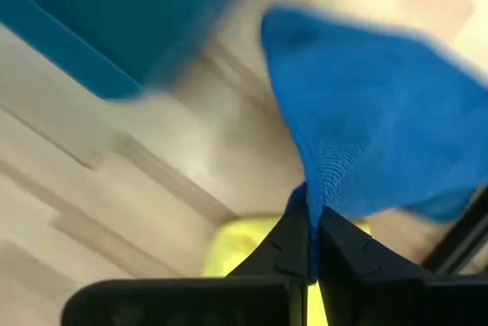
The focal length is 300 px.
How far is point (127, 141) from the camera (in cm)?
23.7
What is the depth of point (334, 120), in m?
0.22
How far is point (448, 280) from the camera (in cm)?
3.7
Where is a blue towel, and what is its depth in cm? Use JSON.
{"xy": [409, 135], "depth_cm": 23.9}
